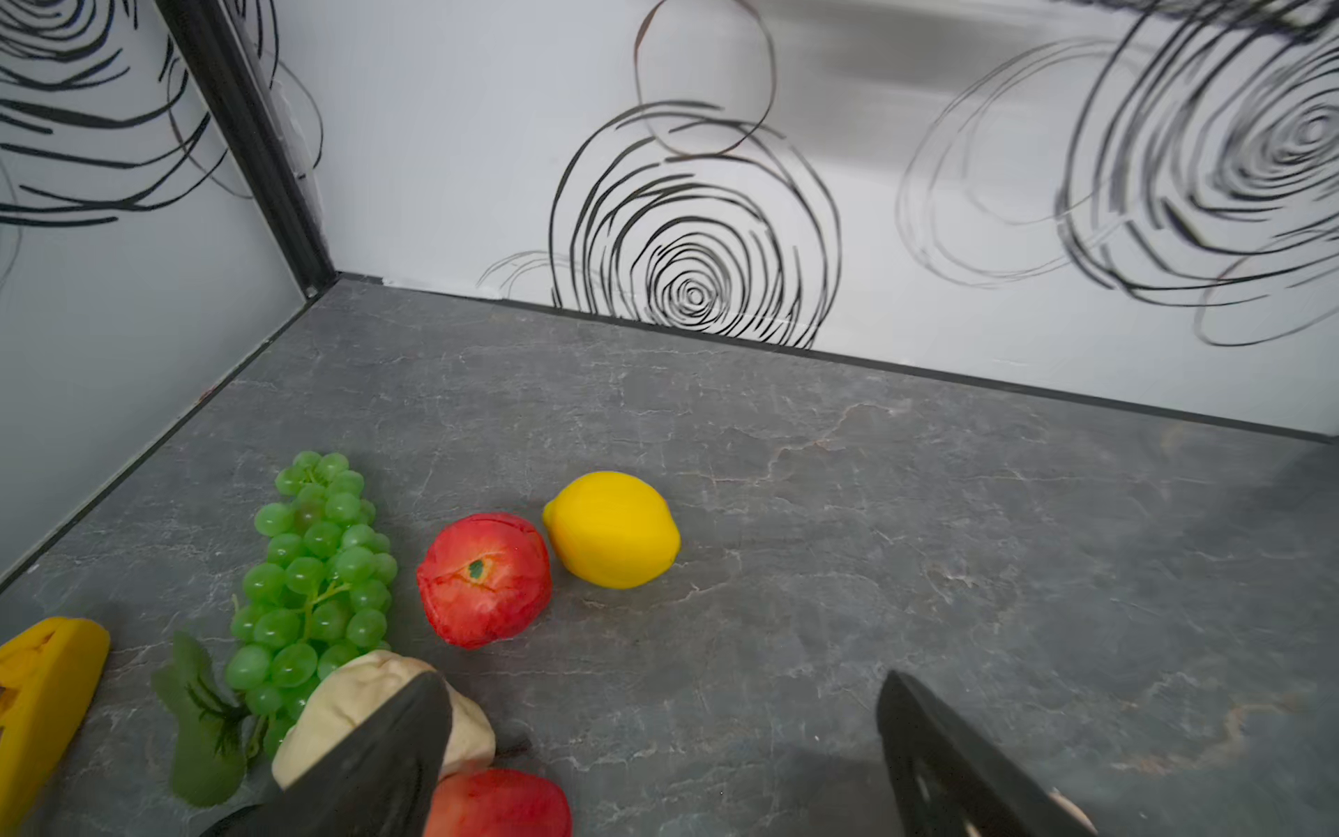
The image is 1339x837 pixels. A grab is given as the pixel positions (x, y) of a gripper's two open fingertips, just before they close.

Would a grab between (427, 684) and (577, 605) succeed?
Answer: No

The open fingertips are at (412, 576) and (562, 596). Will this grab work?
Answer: Yes

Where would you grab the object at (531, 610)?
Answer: [[407, 626], [566, 548]]

